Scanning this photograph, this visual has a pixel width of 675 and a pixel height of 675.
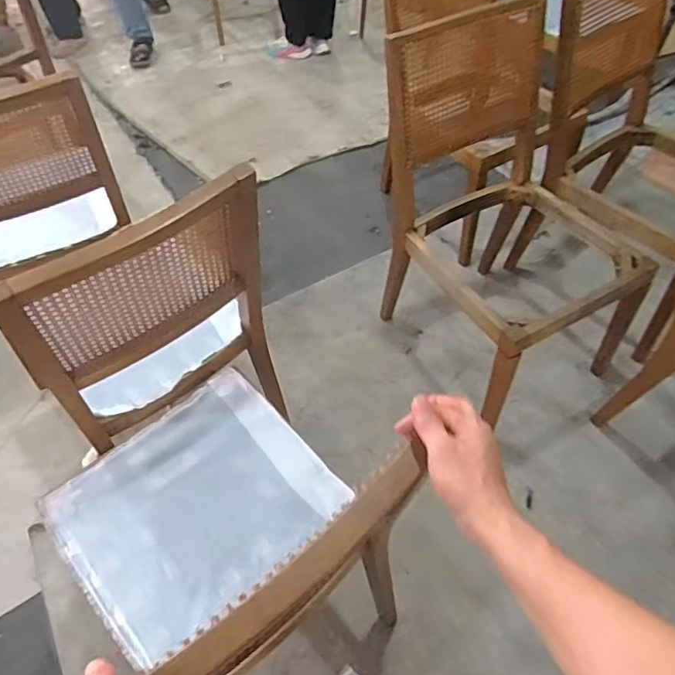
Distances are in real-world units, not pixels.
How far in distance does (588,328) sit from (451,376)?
45.1 centimetres

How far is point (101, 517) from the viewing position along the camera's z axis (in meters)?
1.007

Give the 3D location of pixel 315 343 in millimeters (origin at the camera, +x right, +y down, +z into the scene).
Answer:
(-66, 16, 1683)

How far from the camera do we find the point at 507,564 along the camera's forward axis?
0.474 meters

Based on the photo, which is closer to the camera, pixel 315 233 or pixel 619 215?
pixel 619 215

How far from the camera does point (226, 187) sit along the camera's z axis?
884 mm

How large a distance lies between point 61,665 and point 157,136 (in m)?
2.093

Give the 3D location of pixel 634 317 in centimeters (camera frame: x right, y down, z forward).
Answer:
(82.0, -5.8, 159.0)

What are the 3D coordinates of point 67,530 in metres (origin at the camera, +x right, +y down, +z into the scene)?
(-0.474, 0.337, 0.995)

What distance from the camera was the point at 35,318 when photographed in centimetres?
84.7

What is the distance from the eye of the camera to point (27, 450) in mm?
1540

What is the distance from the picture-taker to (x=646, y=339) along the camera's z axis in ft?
5.257

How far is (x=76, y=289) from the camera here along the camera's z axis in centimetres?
87.5

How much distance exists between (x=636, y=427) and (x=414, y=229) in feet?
2.520

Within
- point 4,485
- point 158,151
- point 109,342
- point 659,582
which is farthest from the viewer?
point 158,151

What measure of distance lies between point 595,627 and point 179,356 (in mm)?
969

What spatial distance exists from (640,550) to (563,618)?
108.3cm

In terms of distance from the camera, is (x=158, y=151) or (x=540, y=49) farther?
(x=158, y=151)

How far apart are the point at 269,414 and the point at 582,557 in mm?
842

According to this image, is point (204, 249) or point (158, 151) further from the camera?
point (158, 151)

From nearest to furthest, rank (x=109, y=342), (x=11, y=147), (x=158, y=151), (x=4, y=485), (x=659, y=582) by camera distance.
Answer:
(x=109, y=342), (x=659, y=582), (x=4, y=485), (x=11, y=147), (x=158, y=151)

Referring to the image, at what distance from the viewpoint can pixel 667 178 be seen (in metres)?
2.111

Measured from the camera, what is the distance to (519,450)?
148.3 centimetres
